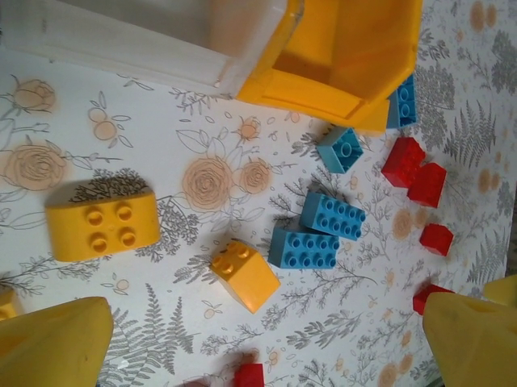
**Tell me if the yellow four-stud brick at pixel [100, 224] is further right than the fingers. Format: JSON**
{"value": false}

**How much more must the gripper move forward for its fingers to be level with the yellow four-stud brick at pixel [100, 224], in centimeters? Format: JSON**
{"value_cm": 8.3}

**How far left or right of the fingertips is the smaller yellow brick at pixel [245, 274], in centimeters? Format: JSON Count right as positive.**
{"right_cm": -1.4}

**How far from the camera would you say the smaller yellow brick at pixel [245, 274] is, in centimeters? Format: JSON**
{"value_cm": 22.7}

